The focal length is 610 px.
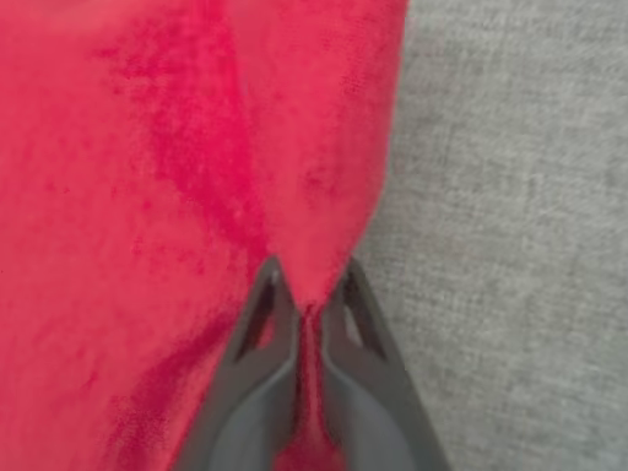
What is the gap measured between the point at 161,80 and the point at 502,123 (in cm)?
6.3

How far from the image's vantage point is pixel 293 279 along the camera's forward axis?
0.09 metres

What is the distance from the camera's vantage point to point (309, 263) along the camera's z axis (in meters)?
0.10

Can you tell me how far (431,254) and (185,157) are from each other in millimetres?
48

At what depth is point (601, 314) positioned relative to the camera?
101 millimetres

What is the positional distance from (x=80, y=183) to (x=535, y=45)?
0.09 m

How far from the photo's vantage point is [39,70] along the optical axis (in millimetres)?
114

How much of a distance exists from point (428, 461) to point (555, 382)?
0.04m

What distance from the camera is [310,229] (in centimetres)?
9.7

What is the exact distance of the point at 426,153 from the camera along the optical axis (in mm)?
114

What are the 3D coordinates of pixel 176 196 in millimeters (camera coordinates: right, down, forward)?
(-25, -7, 111)

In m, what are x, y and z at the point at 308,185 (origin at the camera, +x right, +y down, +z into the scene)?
(-0.001, -0.008, 0.097)

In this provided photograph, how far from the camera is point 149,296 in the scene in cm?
10.6

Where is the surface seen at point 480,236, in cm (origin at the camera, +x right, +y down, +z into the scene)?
(2.9, 0.0, 10.9)

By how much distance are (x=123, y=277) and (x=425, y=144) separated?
0.200 feet

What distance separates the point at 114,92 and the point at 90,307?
40mm

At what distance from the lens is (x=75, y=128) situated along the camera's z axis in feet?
0.37

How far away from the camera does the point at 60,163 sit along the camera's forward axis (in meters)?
0.11
